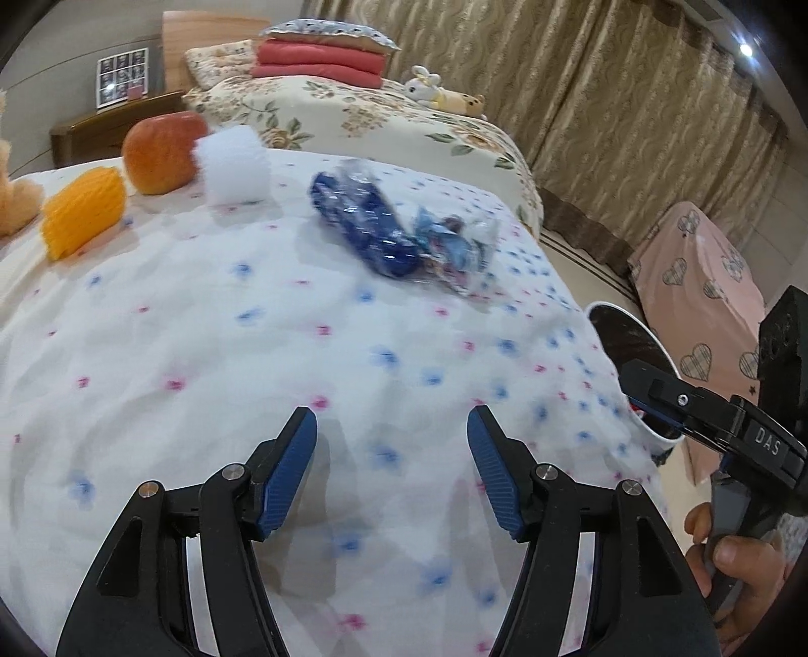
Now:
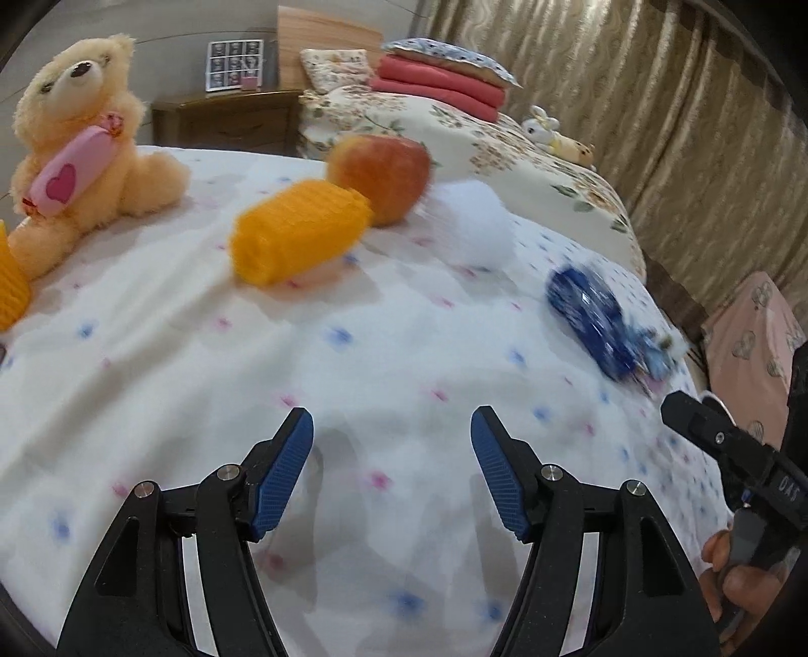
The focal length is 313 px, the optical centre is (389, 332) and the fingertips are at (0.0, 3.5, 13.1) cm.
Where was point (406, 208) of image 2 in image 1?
[178, 170]
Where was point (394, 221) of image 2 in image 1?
[176, 184]
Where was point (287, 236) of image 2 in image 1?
[59, 216]
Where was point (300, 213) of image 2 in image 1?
[67, 197]
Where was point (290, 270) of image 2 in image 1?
[71, 241]
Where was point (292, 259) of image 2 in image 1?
[67, 233]
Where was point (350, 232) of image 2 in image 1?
[107, 200]
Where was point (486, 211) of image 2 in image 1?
[228, 150]
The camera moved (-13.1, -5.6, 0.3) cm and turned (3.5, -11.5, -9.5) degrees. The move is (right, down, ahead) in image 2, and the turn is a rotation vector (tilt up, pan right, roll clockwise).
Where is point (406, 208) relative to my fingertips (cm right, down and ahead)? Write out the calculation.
Match in image 1: (178, 170)
Lens distortion: too large to triangulate
Depth ≈ 24.0 cm
Right of the camera ≈ 1.4 cm
Down from the camera ≈ -10.1 cm
Offset = (right, down, depth) - fingertips = (1.4, -10.1, 24.0) - (0.0, 3.5, 13.1) = (1.4, -13.6, 10.9) cm
Between the fingers? no
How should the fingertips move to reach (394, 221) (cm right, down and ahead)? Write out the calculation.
Match in image 1: (176, 184)
Lens distortion: too large to triangulate
Depth ≈ 25.0 cm
Right of the camera ≈ 0.4 cm
Down from the camera ≈ -9.3 cm
Offset = (right, down, depth) - fingertips = (0.4, -9.3, 25.0) - (0.0, 3.5, 13.1) = (0.4, -12.8, 11.9) cm
Between the fingers? no
